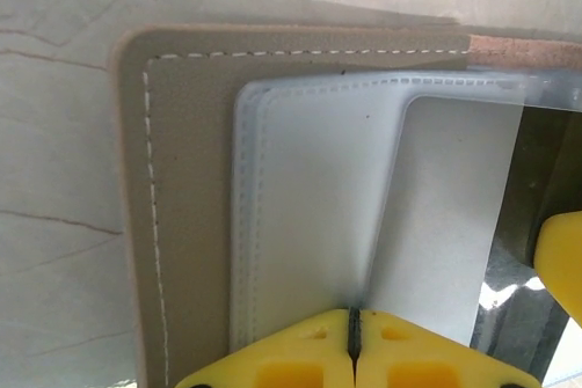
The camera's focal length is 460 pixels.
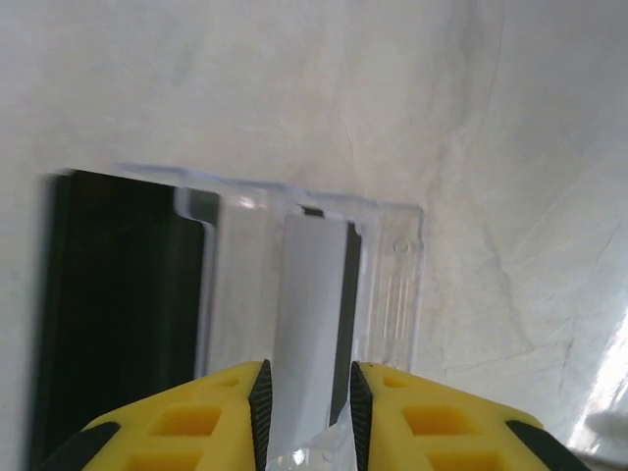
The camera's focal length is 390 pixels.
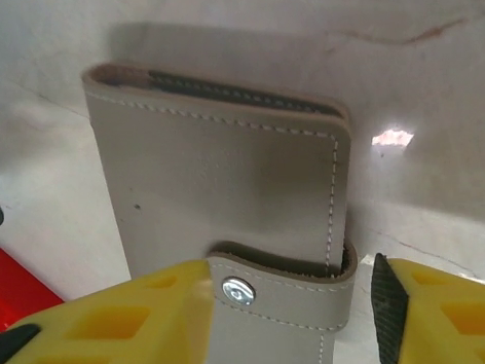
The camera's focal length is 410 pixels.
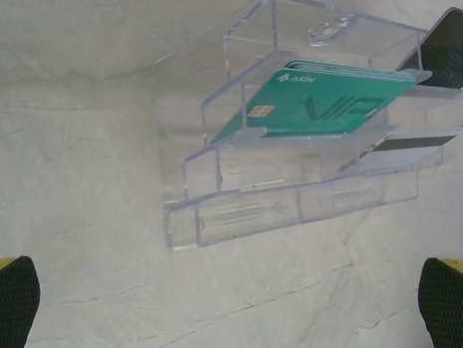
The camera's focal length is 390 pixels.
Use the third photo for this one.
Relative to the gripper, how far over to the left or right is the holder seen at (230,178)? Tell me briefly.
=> That's 15 mm left.
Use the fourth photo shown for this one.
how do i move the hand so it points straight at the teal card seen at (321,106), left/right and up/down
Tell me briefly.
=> 43 mm right and 5 mm up, roughly.
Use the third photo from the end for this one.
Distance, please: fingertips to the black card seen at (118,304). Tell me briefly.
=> The fingertips are 60 mm from the black card seen at (118,304).
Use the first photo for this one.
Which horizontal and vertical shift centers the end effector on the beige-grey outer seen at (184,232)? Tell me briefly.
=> 27 mm left and 31 mm up should do it.
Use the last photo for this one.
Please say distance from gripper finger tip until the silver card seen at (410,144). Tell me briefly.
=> The silver card seen at (410,144) is 192 mm away.
